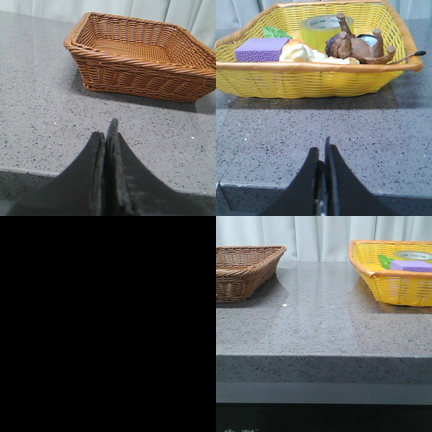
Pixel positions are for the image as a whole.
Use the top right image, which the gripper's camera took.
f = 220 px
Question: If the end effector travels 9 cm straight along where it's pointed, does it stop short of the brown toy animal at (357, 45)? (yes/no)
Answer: Yes.

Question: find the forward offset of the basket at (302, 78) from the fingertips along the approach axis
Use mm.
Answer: 151 mm.

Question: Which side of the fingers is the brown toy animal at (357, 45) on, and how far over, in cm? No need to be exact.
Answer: Right 4 cm.

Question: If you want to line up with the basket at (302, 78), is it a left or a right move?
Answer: Left.

